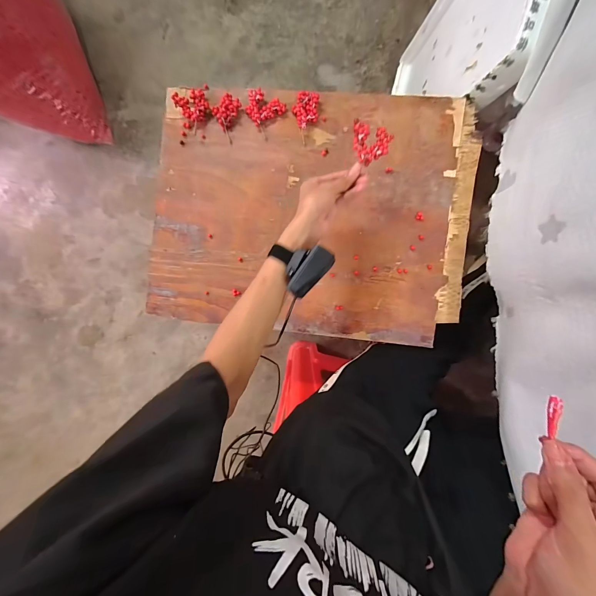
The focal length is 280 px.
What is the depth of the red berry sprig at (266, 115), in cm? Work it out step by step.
Edges: (249, 89), (279, 117)
Physical span ≈ 7.7 cm
Apparent span = √((279 − 249)² + (117 − 89)²) = 41 px
Distance = focal length × physical span / apparent span = 280 × 7.7 / 41 = 52.6 cm
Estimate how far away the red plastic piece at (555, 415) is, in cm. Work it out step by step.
Edges: (556, 396), (550, 439)
Physical span ≈ 3.3 cm
Apparent span = √((556 − 550)² + (439 − 396)²) = 43 px
Distance = focal length × physical span / apparent span = 280 × 3.3 / 43 = 21.5 cm
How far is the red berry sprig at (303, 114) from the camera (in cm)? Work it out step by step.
Edges: (305, 91), (303, 144)
Physical span ≈ 9.9 cm
Apparent span = √((305 − 303)² + (144 − 91)²) = 53 px
Distance = focal length × physical span / apparent span = 280 × 9.9 / 53 = 52.3 cm
